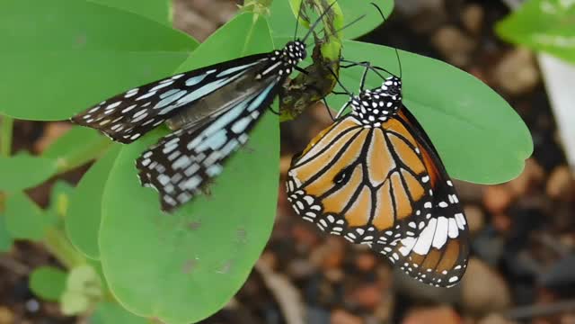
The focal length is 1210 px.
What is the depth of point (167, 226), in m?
0.202
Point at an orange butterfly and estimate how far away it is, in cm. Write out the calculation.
Position in the image: (384, 186)
Edge pixels: (342, 66), (457, 282)
Size in pixels = sqrt((457 - 342)**2 + (282 - 66)**2) = 245 px
Physical size ~ 4.8 cm
Distance = focal length * physical size / size in pixels = 1210 * 4.8 / 245 = 23.7 cm
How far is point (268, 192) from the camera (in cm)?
20.6
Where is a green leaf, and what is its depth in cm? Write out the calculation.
Position in the image: (450, 112)
Edge pixels: (346, 40), (522, 163)
Size in pixels = sqrt((522 - 346)**2 + (163 - 40)**2) = 215 px
Physical size ~ 4.0 cm
Distance = focal length * physical size / size in pixels = 1210 * 4.0 / 215 = 22.5 cm
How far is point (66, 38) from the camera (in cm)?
21.7
